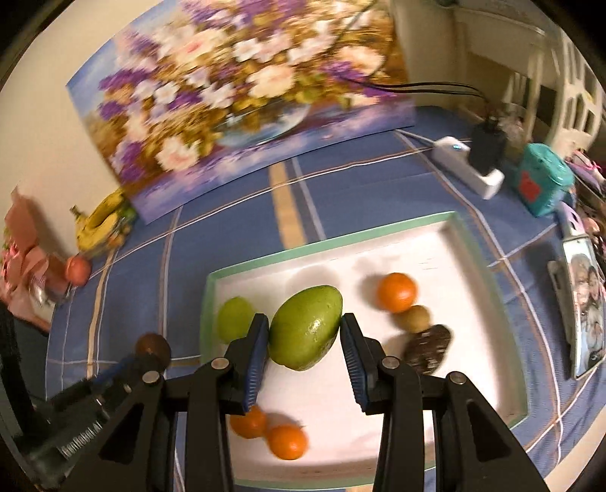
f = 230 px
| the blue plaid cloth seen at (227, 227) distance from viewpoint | 0.325 m. |
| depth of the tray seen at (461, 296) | 0.192 m. |
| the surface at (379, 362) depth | 0.079 m. |
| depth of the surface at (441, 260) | 0.218 m. |
